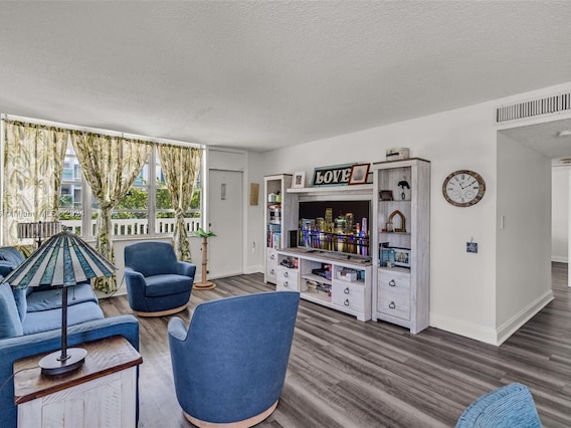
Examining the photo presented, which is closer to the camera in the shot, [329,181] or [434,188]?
[434,188]

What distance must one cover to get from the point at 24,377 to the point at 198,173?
470 cm

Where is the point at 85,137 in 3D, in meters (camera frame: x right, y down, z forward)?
(-3.06, -1.18, 4.57)

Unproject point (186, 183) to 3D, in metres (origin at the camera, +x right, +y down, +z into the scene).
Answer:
(-1.85, -0.57, 5.61)

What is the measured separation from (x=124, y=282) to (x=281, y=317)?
13.4ft

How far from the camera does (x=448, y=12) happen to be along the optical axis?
1876 mm

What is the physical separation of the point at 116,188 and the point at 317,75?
3.73 metres

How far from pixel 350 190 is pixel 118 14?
11.3 ft

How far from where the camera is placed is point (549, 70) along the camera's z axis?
8.74 ft

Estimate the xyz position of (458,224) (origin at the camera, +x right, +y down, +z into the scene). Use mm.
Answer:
(2029, 123, 3618)

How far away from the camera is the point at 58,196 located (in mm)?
4363

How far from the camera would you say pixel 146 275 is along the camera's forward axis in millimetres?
4314

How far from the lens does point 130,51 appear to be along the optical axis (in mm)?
2334

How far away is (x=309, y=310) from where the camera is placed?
169 inches

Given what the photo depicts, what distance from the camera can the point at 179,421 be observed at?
2.04m

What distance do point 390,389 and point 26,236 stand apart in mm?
4307

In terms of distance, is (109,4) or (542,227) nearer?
(109,4)

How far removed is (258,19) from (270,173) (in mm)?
4548

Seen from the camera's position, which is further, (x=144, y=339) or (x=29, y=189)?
(x=29, y=189)

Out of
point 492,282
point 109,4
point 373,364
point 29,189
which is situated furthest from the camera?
point 29,189

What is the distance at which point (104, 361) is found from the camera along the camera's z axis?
1.63 m

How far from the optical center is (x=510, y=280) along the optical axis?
3.65 metres

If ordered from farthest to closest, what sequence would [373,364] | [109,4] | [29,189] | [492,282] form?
[29,189]
[492,282]
[373,364]
[109,4]
